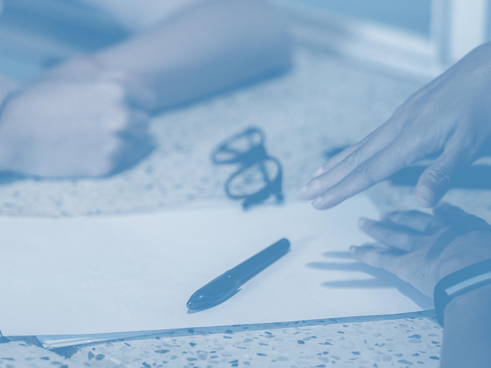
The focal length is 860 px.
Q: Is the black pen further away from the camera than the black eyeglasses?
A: no
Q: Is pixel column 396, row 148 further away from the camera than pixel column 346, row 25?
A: no
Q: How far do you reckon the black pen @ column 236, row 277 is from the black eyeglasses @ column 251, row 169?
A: approximately 1.1 feet
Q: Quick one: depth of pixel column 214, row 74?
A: approximately 4.5 feet
